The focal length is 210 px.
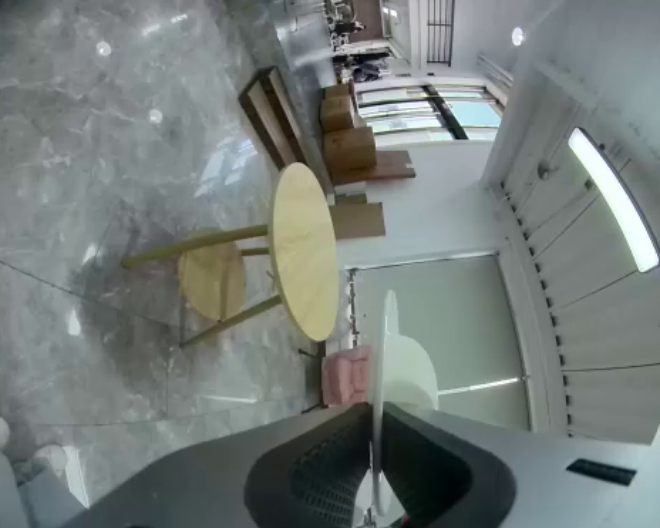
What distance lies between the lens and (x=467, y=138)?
3679 mm

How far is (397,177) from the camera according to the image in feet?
9.611

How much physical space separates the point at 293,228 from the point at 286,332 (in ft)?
4.627

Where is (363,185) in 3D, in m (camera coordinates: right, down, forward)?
(0.459, -1.156, 3.113)

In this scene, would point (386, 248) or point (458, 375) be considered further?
point (386, 248)

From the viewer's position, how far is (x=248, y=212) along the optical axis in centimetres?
155.8

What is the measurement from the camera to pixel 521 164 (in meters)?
1.967

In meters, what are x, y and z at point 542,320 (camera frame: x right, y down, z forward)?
(2.338, 0.552, 1.621)

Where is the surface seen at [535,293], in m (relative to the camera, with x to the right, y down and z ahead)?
(2.337, 0.257, 1.777)

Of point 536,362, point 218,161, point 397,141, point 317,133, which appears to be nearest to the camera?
point 218,161

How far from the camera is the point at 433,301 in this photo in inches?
92.77

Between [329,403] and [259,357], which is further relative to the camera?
[329,403]

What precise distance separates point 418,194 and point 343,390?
2.731 m

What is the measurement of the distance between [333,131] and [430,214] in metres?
1.758

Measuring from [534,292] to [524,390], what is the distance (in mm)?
1193

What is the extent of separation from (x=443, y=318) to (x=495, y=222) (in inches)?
61.25

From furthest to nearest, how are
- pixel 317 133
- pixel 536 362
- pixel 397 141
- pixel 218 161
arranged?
pixel 397 141
pixel 317 133
pixel 536 362
pixel 218 161

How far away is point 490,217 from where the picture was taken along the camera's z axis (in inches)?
97.44

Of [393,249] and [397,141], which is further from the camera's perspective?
[397,141]

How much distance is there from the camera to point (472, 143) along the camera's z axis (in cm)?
315.4

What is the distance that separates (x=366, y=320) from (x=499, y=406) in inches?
75.38

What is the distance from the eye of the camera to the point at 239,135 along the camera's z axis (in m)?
1.525

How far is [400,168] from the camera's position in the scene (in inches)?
116.15
